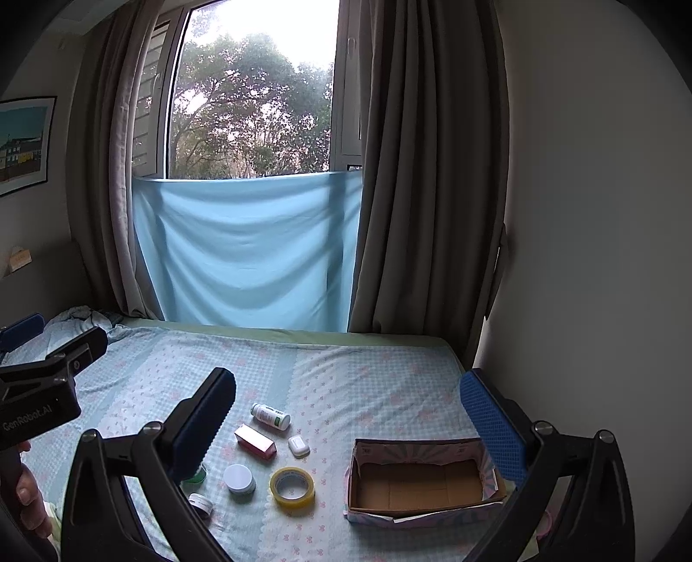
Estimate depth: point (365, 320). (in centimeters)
108.6 centimeters

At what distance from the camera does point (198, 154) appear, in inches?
40.7 inches

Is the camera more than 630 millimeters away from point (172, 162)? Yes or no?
yes

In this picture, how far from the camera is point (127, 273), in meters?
0.983 meters

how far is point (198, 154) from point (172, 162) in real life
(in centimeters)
17.0 centimeters

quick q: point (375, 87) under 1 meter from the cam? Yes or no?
yes

